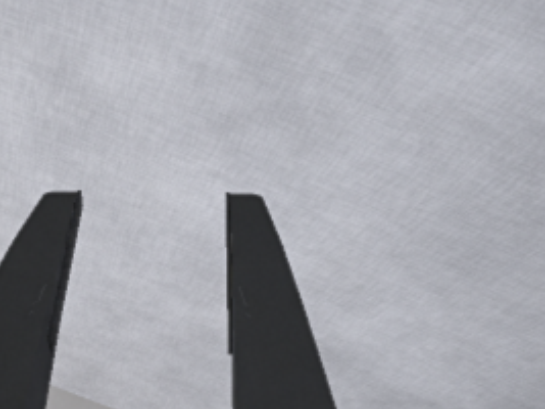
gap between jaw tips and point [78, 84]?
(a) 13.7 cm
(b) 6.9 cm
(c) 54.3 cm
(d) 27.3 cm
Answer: a
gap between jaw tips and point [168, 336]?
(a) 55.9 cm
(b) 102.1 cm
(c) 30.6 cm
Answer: c
